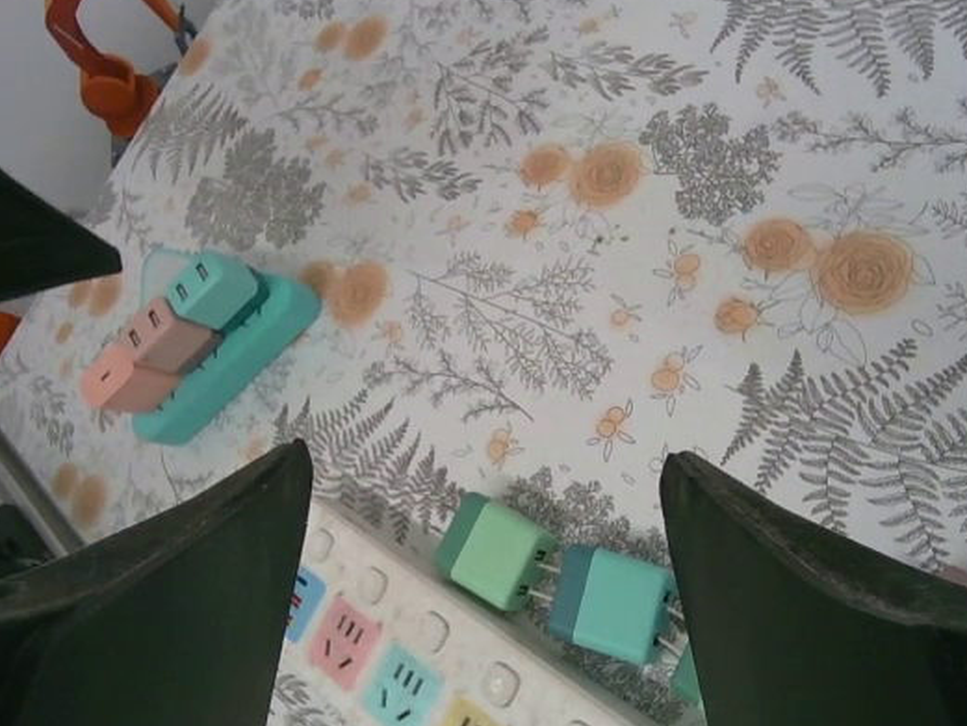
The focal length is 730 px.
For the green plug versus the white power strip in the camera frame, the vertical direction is up.
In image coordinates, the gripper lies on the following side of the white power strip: right.
